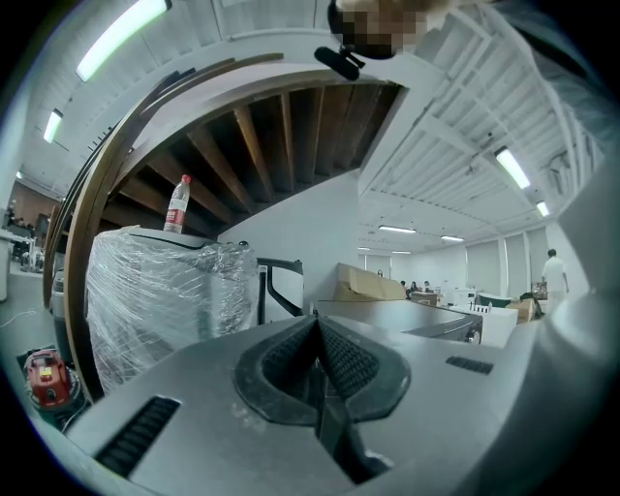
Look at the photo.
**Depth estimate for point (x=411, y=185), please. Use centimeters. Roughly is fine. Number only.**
217

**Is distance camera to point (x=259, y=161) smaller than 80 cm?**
no

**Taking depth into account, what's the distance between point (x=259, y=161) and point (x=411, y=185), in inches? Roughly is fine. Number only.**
97

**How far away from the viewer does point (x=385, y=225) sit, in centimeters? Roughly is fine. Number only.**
385

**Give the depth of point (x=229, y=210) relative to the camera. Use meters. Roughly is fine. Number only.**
1.46

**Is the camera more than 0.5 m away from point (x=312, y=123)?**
yes

